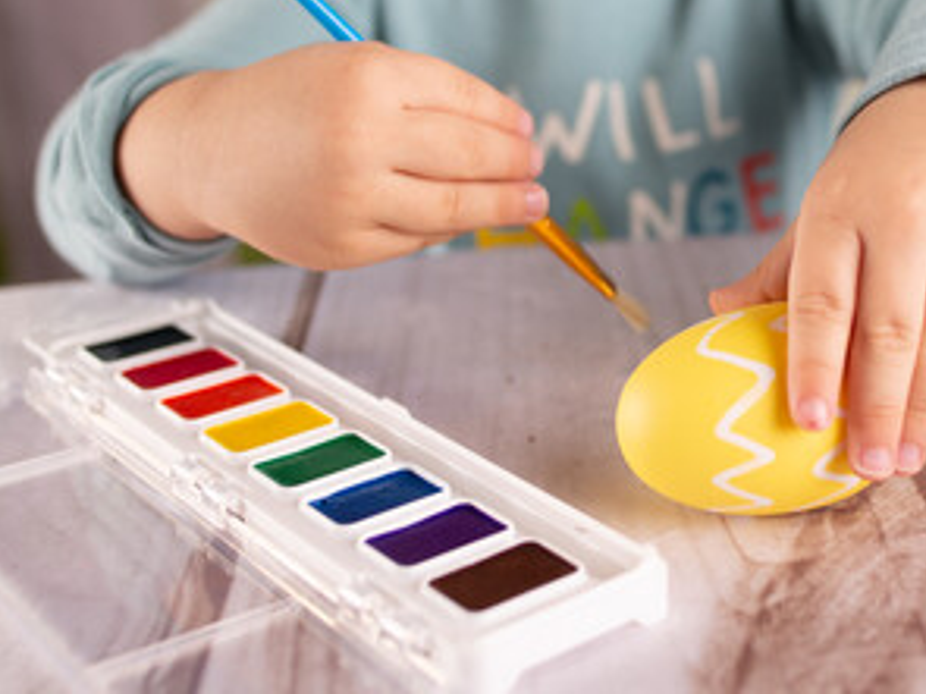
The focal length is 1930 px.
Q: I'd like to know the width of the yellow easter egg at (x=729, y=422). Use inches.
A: I'd put it at 1.8 in.
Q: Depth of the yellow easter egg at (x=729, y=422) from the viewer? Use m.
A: It's roughly 0.397 m from the lens.
